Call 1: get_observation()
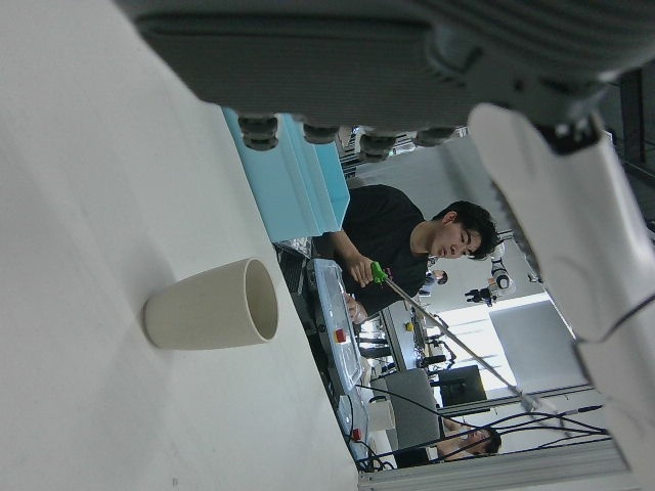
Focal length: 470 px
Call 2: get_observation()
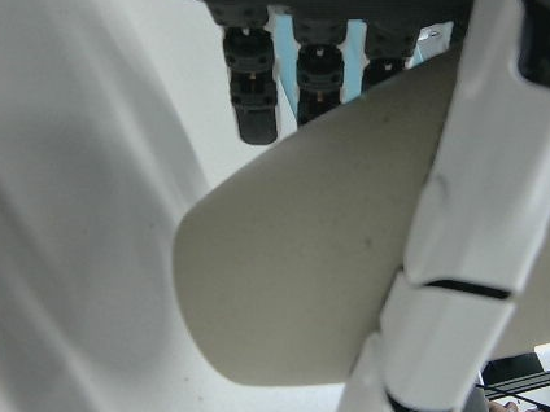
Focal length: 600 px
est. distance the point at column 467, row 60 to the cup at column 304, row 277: 5.5 cm
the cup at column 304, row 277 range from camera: 11.5 cm
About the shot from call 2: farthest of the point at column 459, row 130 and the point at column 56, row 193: the point at column 56, row 193
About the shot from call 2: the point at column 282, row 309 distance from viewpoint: 11.8 cm
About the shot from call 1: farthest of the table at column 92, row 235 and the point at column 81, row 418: the table at column 92, row 235
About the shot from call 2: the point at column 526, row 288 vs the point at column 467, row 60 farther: the point at column 526, row 288
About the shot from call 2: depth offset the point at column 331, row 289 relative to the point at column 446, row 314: 3.0 cm
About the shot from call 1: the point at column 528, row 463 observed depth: 89.8 cm
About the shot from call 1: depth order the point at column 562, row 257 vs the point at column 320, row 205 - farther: the point at column 320, row 205
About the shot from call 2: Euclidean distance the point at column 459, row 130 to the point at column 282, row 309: 5.6 cm
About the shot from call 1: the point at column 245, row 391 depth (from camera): 58.9 cm
